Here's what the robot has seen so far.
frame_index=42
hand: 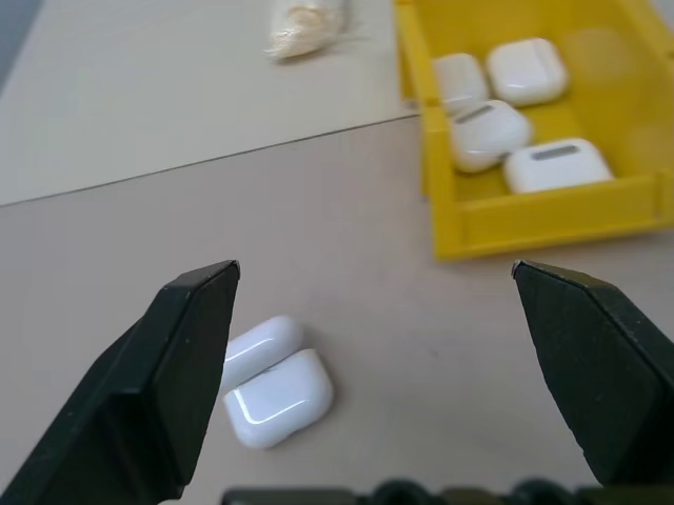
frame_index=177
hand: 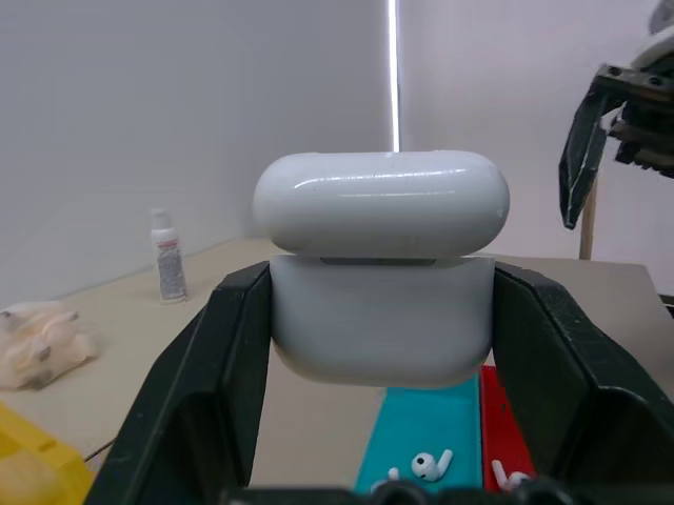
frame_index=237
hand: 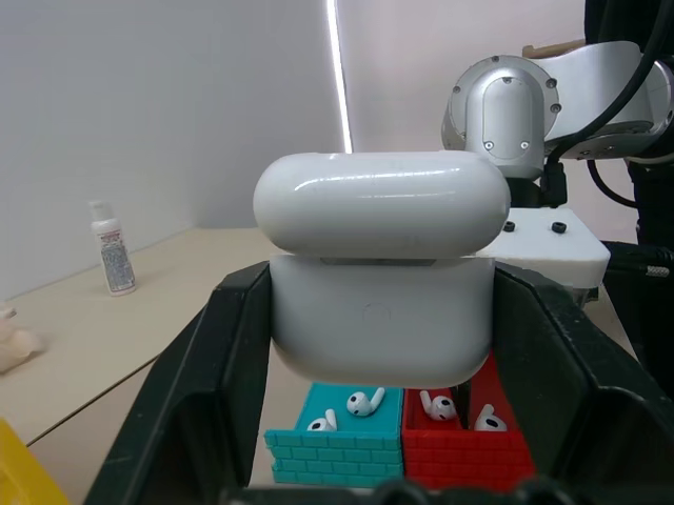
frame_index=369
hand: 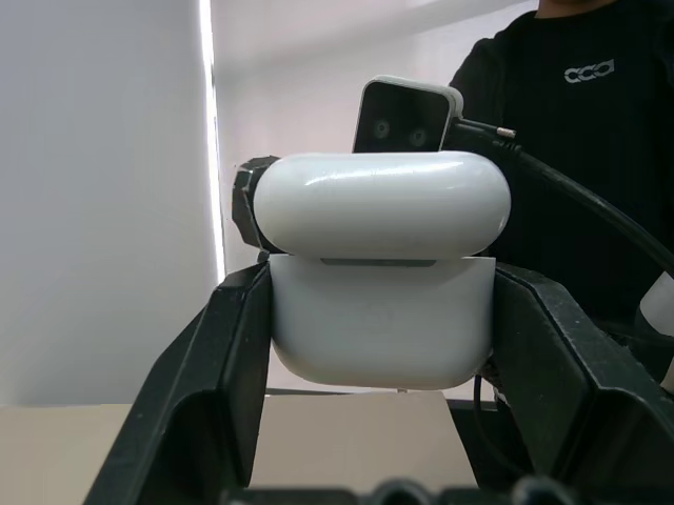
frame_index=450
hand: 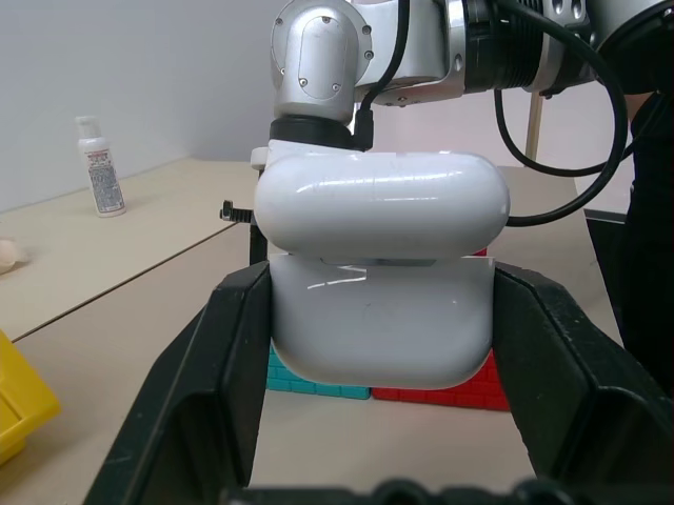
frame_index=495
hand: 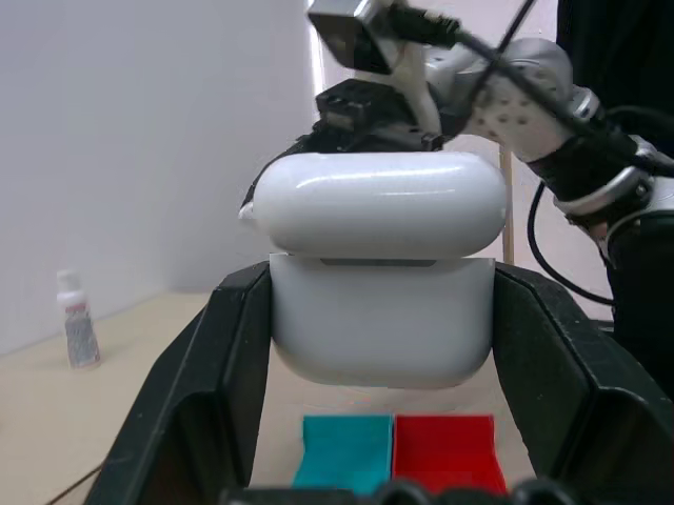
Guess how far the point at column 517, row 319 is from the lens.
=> Roughly 80 mm from the viewpoint.
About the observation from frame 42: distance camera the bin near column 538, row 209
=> It's 186 mm away.
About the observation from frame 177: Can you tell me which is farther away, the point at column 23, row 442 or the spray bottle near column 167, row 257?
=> The spray bottle near column 167, row 257 is the more distant one.
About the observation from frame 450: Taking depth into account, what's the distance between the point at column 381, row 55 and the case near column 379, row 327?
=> Roughly 188 mm in a straight line.
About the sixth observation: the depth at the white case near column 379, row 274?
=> That's 89 mm.
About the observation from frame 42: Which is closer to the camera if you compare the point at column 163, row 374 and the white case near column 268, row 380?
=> The point at column 163, row 374 is nearer the lens.
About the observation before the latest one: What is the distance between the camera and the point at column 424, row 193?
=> Approximately 75 mm.
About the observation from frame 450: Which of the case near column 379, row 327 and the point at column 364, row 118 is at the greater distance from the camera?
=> The point at column 364, row 118, by depth.
